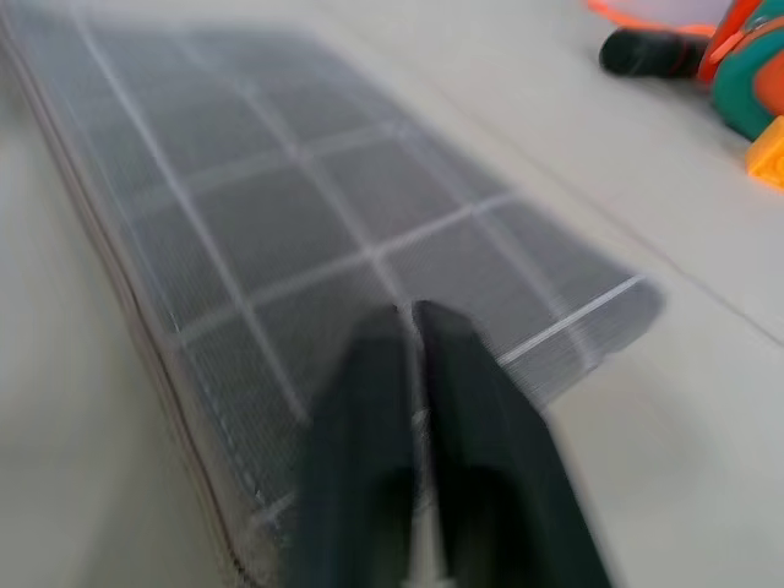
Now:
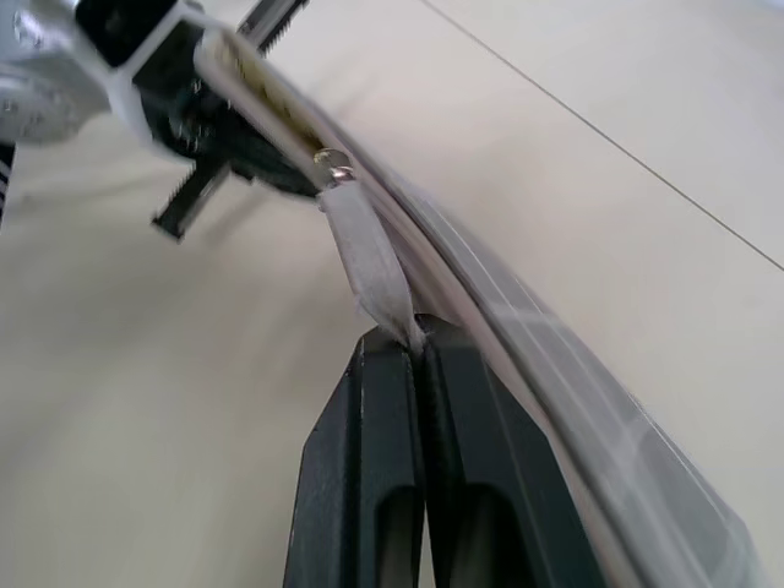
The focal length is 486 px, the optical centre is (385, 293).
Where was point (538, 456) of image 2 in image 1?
on the gripper
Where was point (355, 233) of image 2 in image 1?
moved
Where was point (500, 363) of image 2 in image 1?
moved
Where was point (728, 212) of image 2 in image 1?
[543, 156]
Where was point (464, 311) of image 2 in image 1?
moved
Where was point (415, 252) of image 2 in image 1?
moved
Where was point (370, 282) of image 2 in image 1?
moved
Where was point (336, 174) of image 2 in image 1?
moved
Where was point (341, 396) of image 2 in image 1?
on the gripper
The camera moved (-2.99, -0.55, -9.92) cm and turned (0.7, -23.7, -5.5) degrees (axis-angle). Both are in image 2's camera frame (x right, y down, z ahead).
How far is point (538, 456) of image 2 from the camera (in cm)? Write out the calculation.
Same point in image 1: it moves with the camera, so can't triangulate
Depth ≈ 6.3 cm
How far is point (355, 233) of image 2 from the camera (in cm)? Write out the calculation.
Same point in image 1: it moved, so can't triangulate
Depth ≈ 9.1 cm
